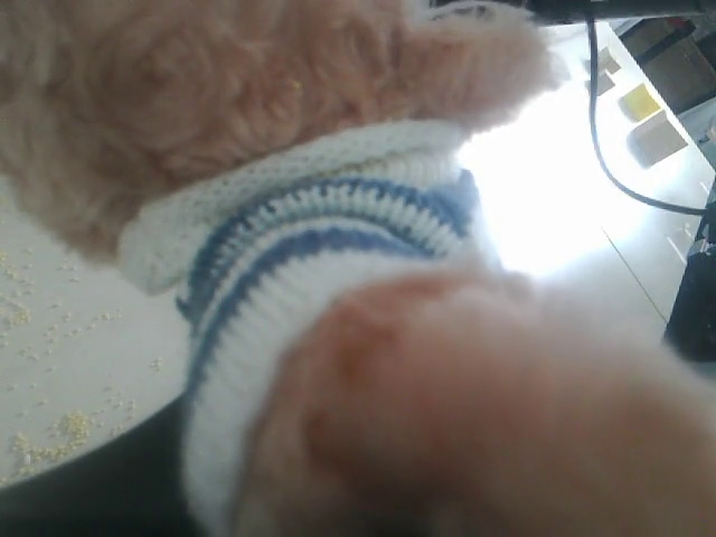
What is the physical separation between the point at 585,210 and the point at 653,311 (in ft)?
0.567

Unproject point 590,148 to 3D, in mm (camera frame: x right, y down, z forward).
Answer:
(429, -174, 1016)

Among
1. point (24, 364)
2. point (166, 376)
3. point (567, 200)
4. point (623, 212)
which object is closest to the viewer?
point (24, 364)

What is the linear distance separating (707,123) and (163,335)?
2836 millimetres

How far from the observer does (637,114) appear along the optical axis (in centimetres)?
138.6

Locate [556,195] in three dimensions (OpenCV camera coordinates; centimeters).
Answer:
(28.6, -6.9, 79.0)

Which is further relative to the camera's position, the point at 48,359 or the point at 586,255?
the point at 586,255

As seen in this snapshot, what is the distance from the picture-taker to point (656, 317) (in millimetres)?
797

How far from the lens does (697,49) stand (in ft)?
10.400

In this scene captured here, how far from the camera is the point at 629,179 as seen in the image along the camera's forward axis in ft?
3.546

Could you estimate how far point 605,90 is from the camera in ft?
4.067

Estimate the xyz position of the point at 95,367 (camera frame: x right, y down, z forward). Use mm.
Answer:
(-126, 60, 269)

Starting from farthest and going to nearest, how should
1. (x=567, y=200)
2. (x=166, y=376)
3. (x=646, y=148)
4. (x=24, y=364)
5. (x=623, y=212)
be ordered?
1. (x=646, y=148)
2. (x=623, y=212)
3. (x=567, y=200)
4. (x=166, y=376)
5. (x=24, y=364)

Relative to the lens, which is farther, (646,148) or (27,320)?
(646,148)

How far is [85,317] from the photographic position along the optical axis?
0.911 ft

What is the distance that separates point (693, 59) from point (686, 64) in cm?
16.0

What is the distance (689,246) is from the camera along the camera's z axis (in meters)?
1.113

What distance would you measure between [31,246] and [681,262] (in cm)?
106.4

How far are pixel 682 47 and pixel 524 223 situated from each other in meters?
3.107

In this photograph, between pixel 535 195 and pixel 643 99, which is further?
pixel 643 99

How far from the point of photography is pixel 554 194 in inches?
30.94

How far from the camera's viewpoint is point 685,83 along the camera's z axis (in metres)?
2.905

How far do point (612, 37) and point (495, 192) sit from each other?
1467 millimetres
